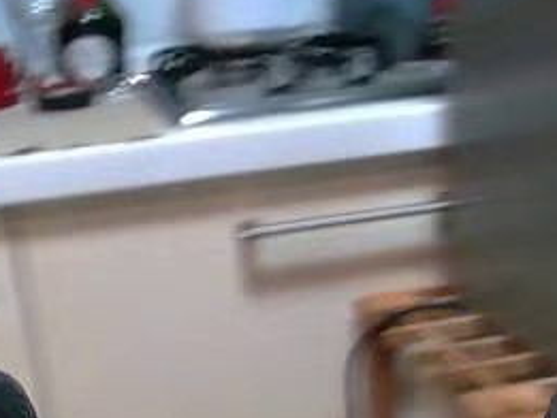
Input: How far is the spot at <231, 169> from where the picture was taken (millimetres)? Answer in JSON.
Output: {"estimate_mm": 716}
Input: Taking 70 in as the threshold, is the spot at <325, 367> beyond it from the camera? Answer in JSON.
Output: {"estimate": false}
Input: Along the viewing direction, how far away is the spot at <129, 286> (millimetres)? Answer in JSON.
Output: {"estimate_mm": 726}
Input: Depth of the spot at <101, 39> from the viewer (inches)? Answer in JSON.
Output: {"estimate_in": 40.9}
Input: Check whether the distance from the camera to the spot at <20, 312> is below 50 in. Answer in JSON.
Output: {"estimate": true}
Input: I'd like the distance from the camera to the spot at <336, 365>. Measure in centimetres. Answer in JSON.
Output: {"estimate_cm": 78.5}
